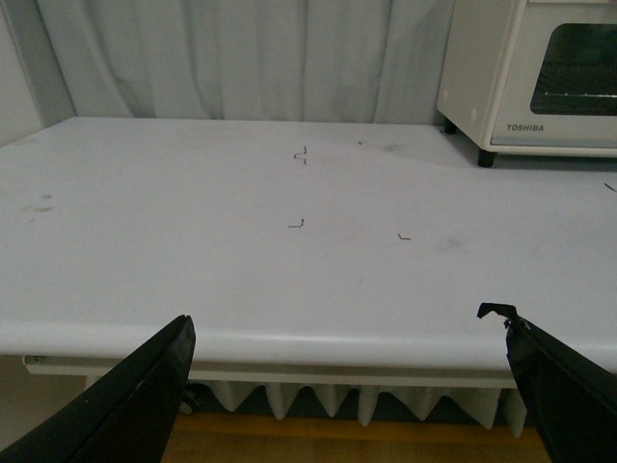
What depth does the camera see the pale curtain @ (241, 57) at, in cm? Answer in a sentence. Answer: The pale curtain @ (241, 57) lies at roughly 62.6 centimeters from the camera.
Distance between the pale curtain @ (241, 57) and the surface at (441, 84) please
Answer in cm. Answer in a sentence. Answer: Taking depth into account, the pale curtain @ (241, 57) and the surface at (441, 84) are 32.9 centimeters apart.
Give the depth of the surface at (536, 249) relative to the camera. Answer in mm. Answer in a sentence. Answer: From the lens, the surface at (536, 249) is about 360 millimeters away.
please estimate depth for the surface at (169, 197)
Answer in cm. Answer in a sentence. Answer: Looking through the camera, the surface at (169, 197) is about 44.8 centimeters away.
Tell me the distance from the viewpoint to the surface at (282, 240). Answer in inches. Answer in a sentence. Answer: The z-distance from the camera to the surface at (282, 240) is 14.6 inches.
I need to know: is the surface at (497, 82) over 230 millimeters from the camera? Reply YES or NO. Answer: YES.
